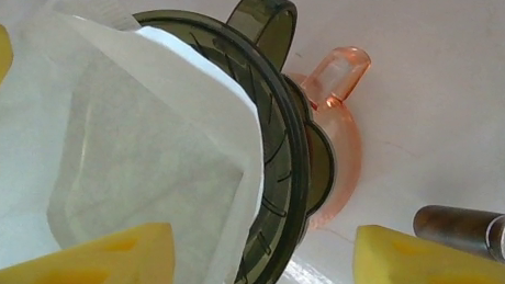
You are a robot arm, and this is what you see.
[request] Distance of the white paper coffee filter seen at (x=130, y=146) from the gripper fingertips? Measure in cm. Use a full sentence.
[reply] Right now, the white paper coffee filter seen at (x=130, y=146) is 6.1 cm from the gripper tips.
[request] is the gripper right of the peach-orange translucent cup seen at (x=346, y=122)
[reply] no
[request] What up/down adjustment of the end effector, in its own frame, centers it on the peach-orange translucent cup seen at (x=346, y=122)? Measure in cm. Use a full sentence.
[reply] For the arm to point straight at the peach-orange translucent cup seen at (x=346, y=122), its up/down shift in the gripper's frame is 6.7 cm down.
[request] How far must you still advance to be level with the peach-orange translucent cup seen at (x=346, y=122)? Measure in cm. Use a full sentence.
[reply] The peach-orange translucent cup seen at (x=346, y=122) lies ahead of the gripper tips, along the gripper axis, by 16.5 cm.
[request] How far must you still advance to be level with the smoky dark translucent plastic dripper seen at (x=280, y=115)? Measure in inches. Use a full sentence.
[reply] The gripper's remaining advance to be level with the smoky dark translucent plastic dripper seen at (x=280, y=115) is 1.9 in.
